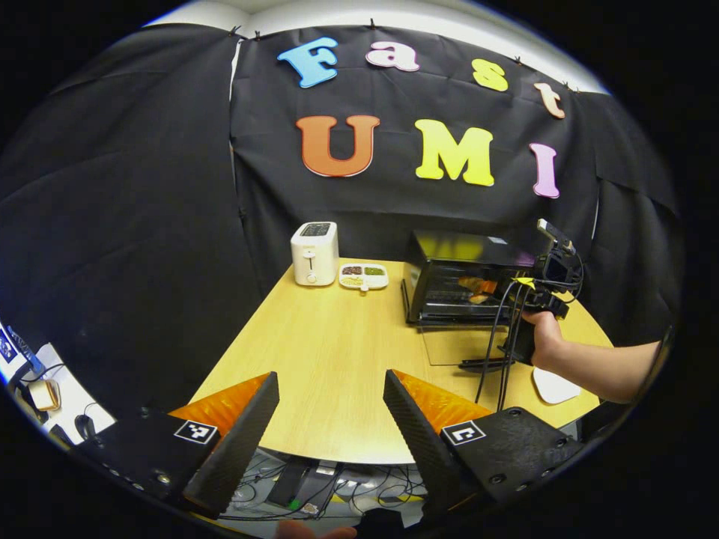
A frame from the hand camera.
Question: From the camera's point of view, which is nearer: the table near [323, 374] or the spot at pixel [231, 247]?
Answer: the table near [323, 374]

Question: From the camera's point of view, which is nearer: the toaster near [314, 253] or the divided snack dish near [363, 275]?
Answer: the toaster

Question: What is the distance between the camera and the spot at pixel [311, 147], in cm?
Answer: 74.5cm

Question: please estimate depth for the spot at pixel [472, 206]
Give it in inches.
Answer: 32.7in

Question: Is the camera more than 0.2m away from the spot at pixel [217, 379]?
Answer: yes

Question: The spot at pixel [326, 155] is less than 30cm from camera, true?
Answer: no

